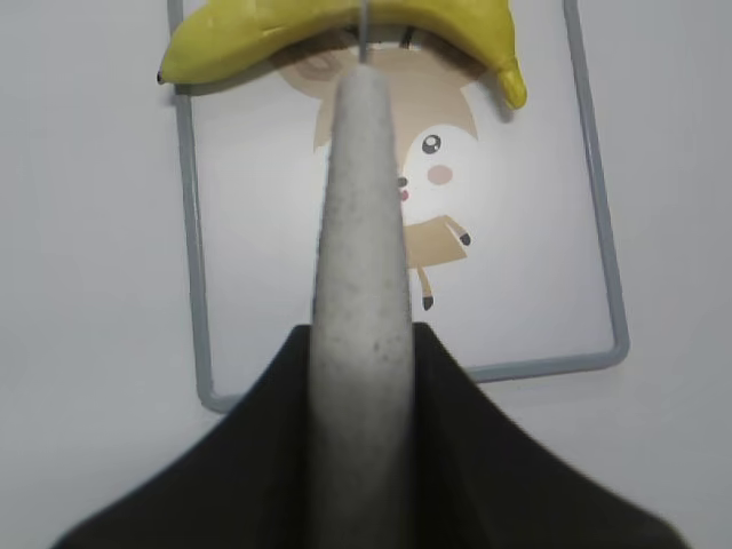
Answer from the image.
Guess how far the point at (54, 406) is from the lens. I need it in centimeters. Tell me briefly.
Roughly 28.9 cm from the viewpoint.

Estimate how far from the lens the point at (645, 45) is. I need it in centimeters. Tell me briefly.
About 31.6 cm from the camera.

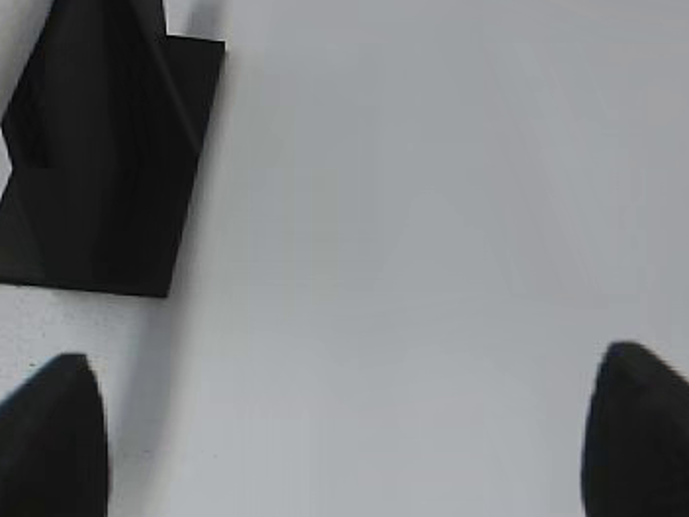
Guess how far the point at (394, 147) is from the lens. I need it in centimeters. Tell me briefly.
Roughly 46.3 cm from the viewpoint.

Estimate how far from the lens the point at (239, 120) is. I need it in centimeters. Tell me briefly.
About 46.7 cm from the camera.

